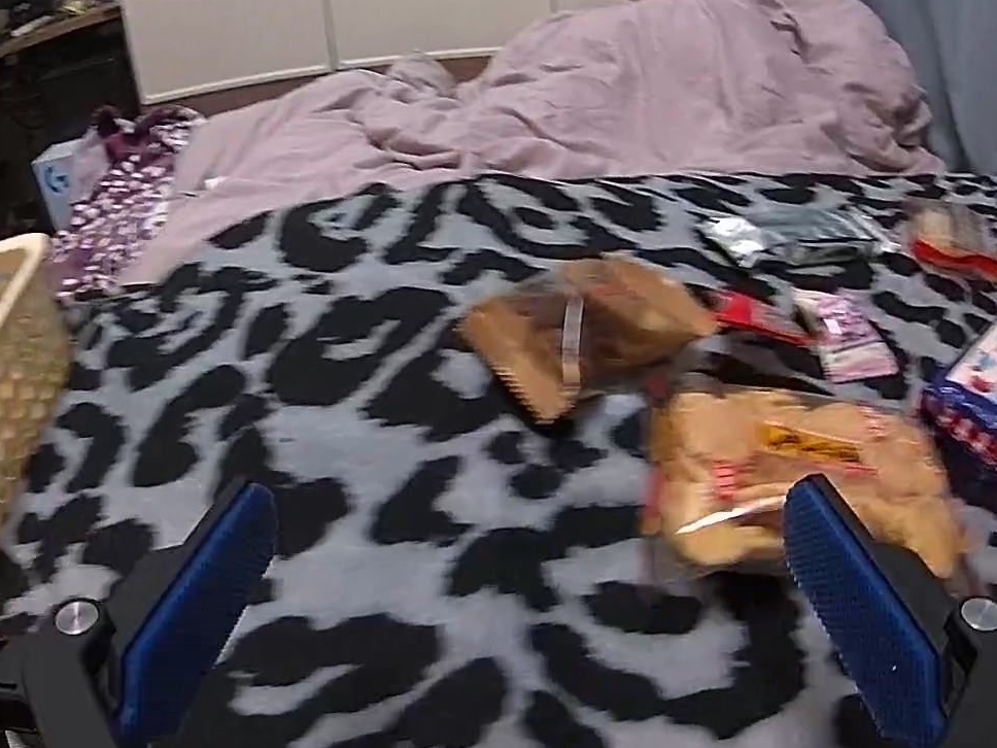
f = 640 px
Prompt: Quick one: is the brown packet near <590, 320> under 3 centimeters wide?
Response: No.

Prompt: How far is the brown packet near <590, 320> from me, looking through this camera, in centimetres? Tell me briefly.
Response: From where the picture was taken, the brown packet near <590, 320> is about 20.8 centimeters away.

